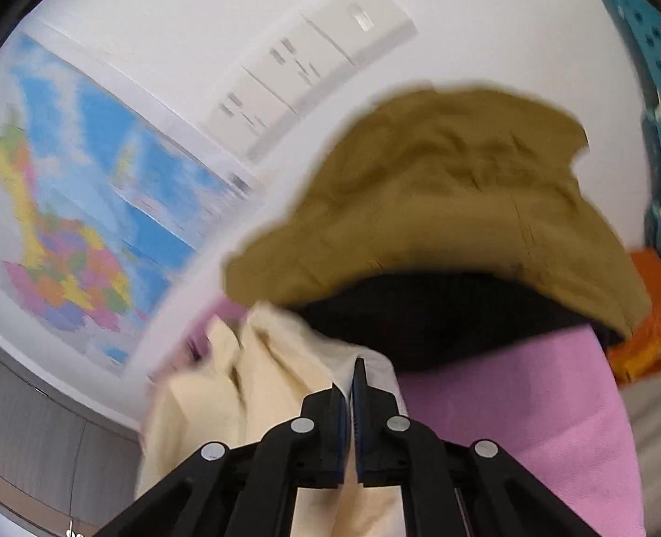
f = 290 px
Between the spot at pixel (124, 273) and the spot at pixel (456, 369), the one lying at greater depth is the spot at pixel (124, 273).
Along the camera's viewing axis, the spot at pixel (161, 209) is 0.372 m out.
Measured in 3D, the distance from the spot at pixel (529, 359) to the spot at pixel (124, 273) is 0.651 m.
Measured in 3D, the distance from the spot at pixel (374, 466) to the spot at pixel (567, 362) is 0.155 m.
